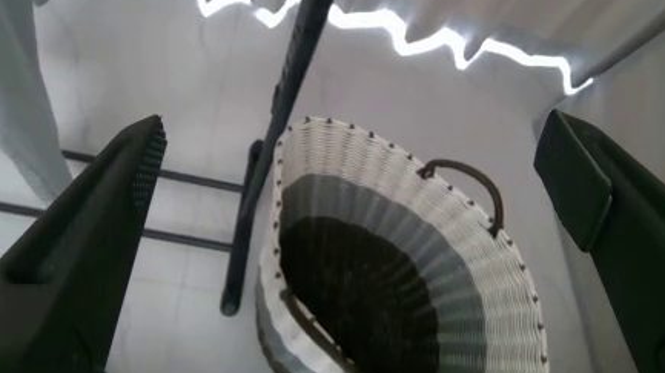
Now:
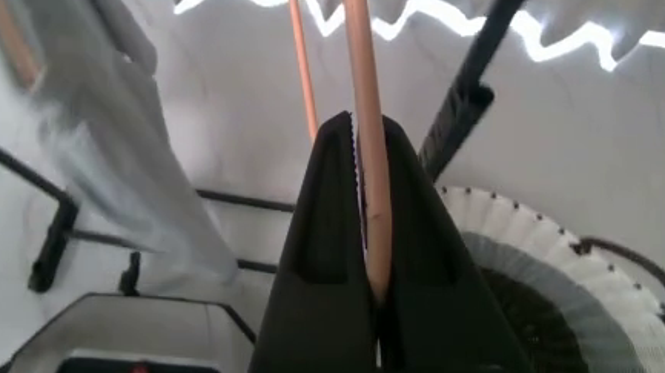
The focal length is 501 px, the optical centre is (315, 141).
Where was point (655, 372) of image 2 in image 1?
[487, 293]
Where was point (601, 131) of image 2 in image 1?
[453, 122]
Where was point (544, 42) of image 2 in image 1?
[408, 39]
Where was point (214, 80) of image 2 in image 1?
[88, 45]
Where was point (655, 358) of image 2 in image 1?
[486, 278]
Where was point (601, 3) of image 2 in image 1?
[454, 9]
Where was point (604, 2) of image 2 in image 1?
[457, 8]
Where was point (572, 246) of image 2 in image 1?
[418, 172]
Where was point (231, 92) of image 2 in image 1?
[106, 58]
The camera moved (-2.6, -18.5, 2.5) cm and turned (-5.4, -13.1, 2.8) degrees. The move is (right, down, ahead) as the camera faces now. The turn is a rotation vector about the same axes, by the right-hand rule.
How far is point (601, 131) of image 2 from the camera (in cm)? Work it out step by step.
In image 1: (453, 122)
Lens distortion: small
Corrected for the turn = (453, 122) rotated by (5.4, 13.1, -2.8) degrees = (587, 60)
Parallax in y = 60 - 131 = -71 px
Pixels from centre = 60 - 141 = -81 px
Depth = (focal length * move down - pixels from centre * move ahead) / parallax = (501 * (-18.5) - (-81) * 2.5) / (-71) = (-9268.5 - (-202.5)) / (-71) = -9066 / (-71) = 127.7 cm
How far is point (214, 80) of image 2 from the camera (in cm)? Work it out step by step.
In image 1: (88, 45)
Lens distortion: small
Corrected for the turn = (88, 45) rotated by (5.4, 13.1, -2.8) degrees = (207, 12)
Parallax in y = 12 - 80 = -68 px
Pixels from centre = 12 - 141 = -129 px
Depth = (focal length * move down - pixels from centre * move ahead) / parallax = (501 * (-18.5) - (-129) * 2.5) / (-68) = (-9268.5 - (-322.5)) / (-68) = -8946 / (-68) = 131.6 cm
